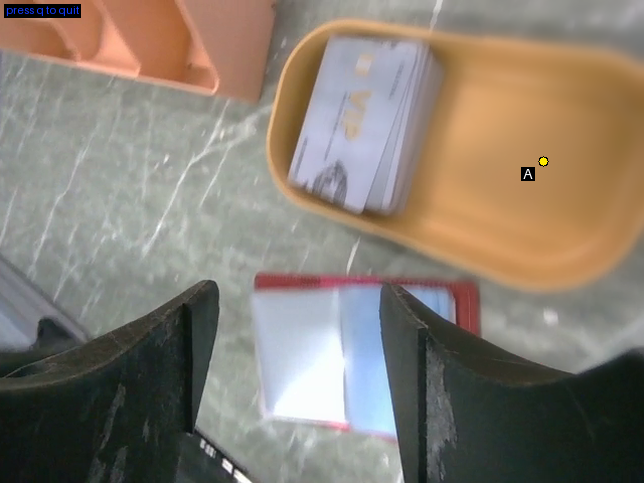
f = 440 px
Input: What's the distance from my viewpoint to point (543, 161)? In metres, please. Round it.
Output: 0.22
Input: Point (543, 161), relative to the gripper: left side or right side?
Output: right
